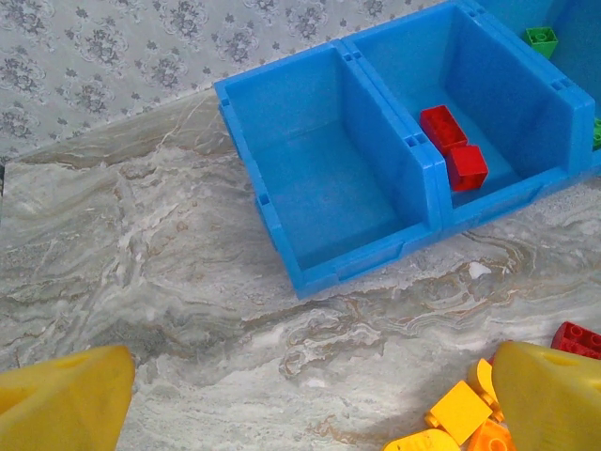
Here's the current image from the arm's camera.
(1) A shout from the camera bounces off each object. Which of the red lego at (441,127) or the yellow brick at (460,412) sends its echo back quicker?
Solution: the yellow brick
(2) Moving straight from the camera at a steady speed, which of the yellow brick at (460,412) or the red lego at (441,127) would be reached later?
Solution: the red lego
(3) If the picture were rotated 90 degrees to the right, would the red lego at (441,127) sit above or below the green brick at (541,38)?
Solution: above
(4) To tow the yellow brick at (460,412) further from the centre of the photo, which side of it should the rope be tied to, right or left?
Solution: right
